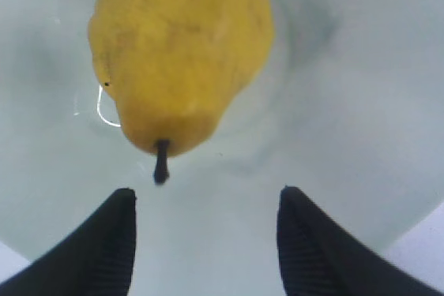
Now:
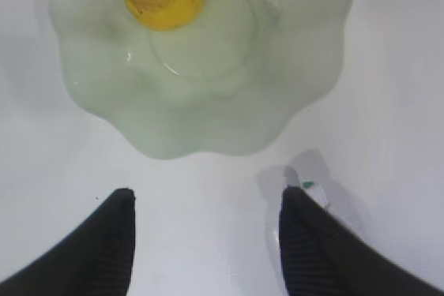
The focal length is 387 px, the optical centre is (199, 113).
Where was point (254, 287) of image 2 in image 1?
out of view
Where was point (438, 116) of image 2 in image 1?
out of view
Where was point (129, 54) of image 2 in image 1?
[79, 93]
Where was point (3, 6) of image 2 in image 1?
out of view
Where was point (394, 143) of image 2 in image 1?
out of view
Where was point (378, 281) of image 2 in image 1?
on the gripper
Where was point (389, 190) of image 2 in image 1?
out of view
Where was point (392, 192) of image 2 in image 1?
out of view
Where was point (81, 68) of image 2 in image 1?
out of view
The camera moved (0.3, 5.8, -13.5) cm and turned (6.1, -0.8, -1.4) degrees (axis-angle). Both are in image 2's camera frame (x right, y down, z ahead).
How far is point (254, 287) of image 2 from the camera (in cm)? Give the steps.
Same point in image 1: out of view, so can't triangulate
Estimated depth ≈ 33.0 cm
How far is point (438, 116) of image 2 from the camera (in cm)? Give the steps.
Same point in image 1: out of view, so can't triangulate
Estimated depth ≈ 32.3 cm
